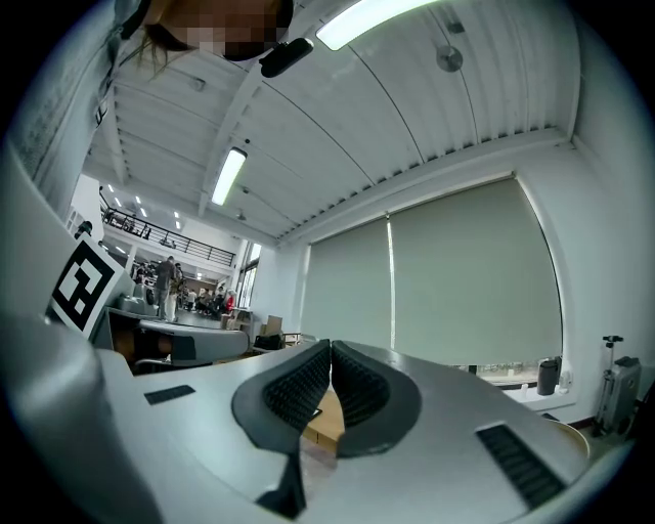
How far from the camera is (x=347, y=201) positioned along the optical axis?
251.7 cm

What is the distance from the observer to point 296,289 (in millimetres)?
3035

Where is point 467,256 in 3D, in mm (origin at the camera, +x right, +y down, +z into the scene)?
(1481, -83, 1348)

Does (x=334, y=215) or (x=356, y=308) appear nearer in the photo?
(x=356, y=308)

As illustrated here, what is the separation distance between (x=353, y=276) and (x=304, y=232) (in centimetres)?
153.9

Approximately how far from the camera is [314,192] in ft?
8.072

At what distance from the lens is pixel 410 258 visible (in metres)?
1.819

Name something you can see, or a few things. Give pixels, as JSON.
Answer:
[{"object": "wooden table", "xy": [325, 422]}]

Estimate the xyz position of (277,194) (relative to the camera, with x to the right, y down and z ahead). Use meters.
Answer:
(-0.918, -1.224, 2.534)

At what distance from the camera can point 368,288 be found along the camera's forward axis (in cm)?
211.9

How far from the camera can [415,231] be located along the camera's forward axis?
1871mm

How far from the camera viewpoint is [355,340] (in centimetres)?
200.2

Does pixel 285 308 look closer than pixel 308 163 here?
No

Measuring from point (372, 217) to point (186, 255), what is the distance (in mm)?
8351

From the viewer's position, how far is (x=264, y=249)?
486.0 centimetres

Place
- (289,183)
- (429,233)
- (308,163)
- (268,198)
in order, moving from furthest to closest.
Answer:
1. (268,198)
2. (289,183)
3. (308,163)
4. (429,233)

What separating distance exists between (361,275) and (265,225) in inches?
102.93

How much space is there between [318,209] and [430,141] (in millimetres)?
2102
